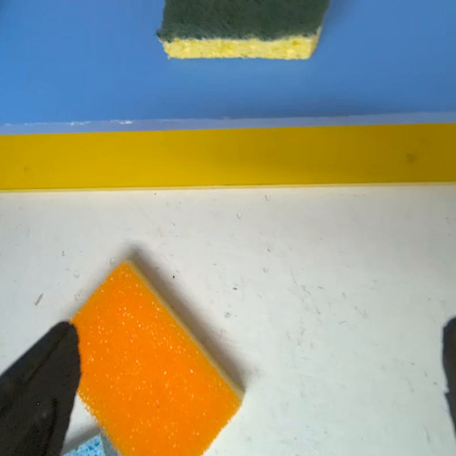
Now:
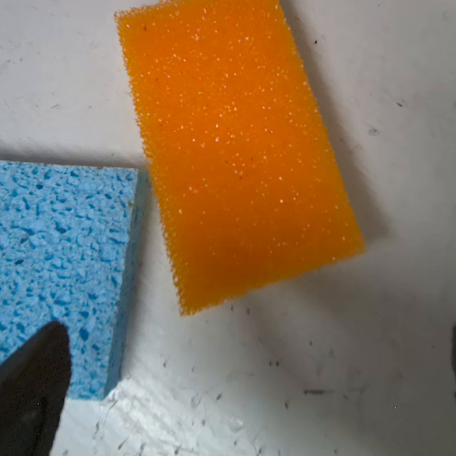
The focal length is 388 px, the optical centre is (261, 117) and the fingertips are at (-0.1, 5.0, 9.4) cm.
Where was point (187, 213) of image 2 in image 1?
[136, 446]
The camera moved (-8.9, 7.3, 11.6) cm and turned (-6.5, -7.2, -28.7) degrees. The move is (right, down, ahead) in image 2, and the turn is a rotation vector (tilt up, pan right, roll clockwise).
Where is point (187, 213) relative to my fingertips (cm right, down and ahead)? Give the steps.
Match in image 1: (136, 446)
Lens distortion: small, but non-square pixels can throw off triangulation
Estimated depth ~ 14.2 cm
Right of the camera ~ -2.7 cm
Down from the camera ~ 3.3 cm
Offset = (right, down, depth) - fingertips = (-2.7, 3.3, 14.2) - (-0.1, 5.0, 9.4) = (-2.6, -1.7, 4.8) cm
Would the fingertips close on that exact spot? no
